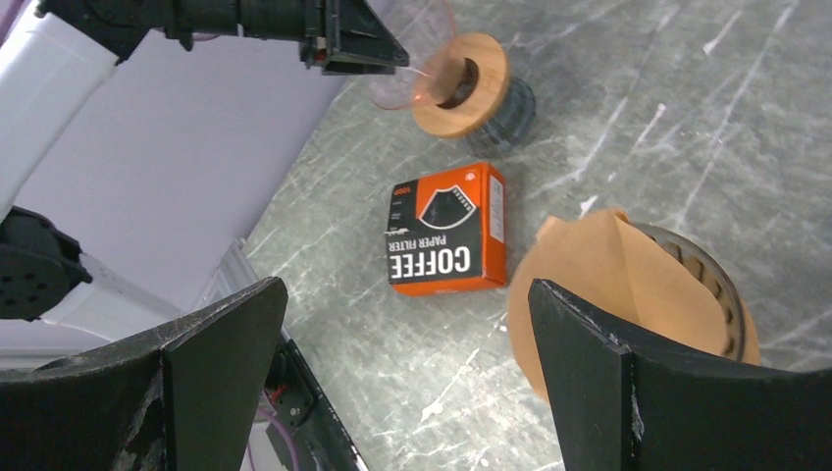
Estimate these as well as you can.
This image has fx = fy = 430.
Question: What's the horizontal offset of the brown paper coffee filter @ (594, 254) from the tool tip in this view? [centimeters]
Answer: right: 10.4 centimeters

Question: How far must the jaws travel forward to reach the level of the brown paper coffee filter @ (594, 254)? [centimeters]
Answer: about 6.8 centimeters

